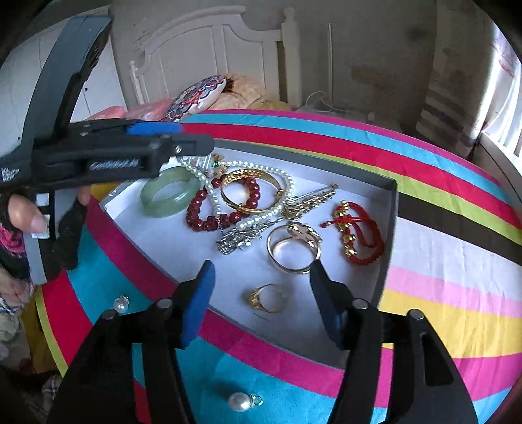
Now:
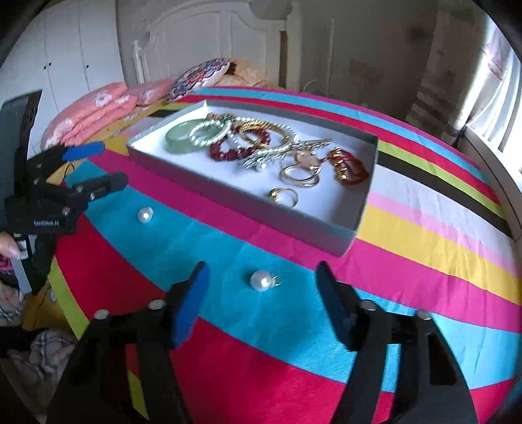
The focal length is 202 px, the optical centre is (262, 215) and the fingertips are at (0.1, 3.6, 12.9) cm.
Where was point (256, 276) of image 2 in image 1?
[235, 398]
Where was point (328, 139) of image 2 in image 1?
[333, 186]
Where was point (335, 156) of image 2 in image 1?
[342, 216]
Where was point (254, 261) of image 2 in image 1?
[235, 376]
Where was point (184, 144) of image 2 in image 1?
[160, 207]
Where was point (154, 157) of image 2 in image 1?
[123, 233]
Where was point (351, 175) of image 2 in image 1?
[362, 247]
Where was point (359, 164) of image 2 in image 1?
[372, 226]
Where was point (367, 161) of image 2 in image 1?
[383, 218]
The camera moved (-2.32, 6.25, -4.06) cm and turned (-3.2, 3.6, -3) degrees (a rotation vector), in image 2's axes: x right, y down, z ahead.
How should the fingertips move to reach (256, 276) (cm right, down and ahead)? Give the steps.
Same point in image 1: (235, 398)
Lens distortion: too large to triangulate
Depth by eye ≈ 12.3 cm
Right of the camera ≈ -0.4 cm
Down from the camera ≈ 3.9 cm
From the fingertips = (right, down, depth) - fingertips = (-0.4, 3.9, 12.3) - (0.1, 3.6, 12.9) = (-0.5, 0.3, -0.6) cm
Would closing now pinch that exact spot? yes
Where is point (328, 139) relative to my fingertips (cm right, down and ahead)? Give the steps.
Same point in image 1: (333, 186)
Lens distortion: too large to triangulate
Depth by eye ≈ 24.3 cm
Right of the camera ≈ 8.7 cm
Down from the camera ≈ -10.1 cm
From the fingertips = (right, down, depth) - fingertips = (8.7, -10.1, 24.3) - (0.1, 3.6, 12.9) = (8.6, -13.7, 11.4) cm
Would closing now pinch that exact spot? no
